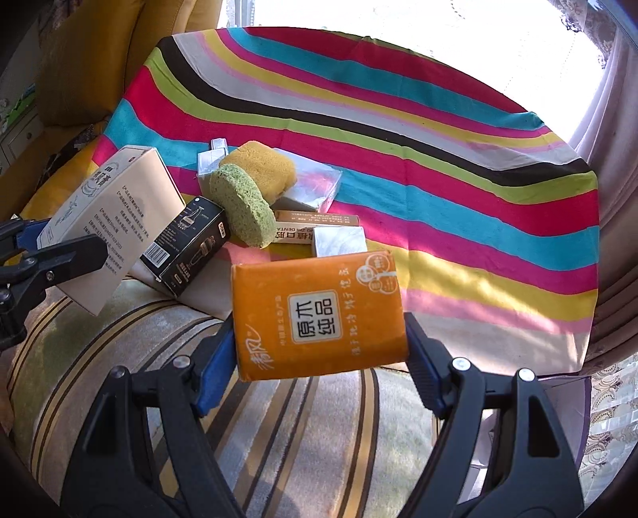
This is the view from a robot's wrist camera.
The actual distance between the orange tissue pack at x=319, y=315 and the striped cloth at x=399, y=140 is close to 37.7cm.
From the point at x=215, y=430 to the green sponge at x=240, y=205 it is 15.0cm.
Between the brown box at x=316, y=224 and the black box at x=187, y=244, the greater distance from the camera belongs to the brown box.
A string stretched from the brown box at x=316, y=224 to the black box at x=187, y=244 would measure 10.9cm.
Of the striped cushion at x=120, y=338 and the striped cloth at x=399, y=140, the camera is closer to the striped cushion.
